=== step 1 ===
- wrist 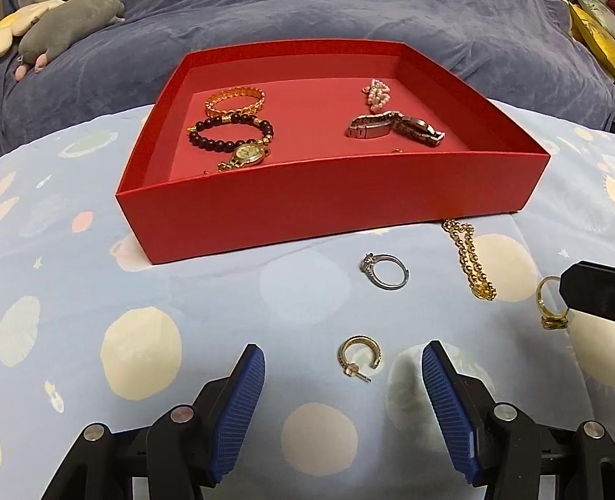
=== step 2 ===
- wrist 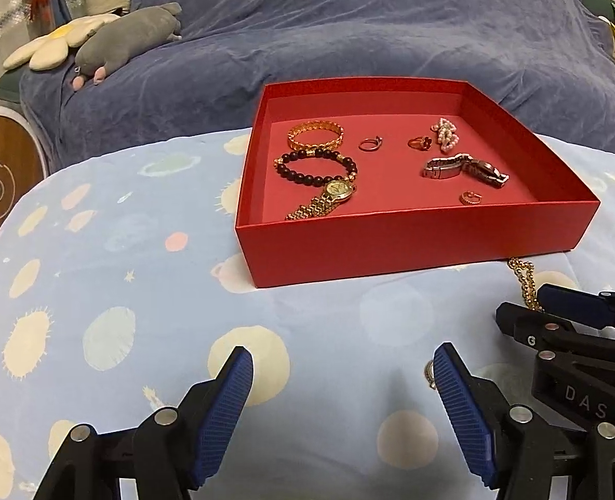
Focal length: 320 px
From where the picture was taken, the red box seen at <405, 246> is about 6.9 inches away.
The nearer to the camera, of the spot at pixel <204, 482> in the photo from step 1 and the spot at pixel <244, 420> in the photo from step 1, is the spot at pixel <204, 482> in the photo from step 1.
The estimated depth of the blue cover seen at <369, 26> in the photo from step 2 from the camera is 31.3 inches.
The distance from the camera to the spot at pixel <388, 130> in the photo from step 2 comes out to 12.8 inches.
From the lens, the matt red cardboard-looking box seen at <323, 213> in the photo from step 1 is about 6.3 inches away.
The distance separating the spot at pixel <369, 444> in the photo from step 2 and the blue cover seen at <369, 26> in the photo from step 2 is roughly 40.6 inches.
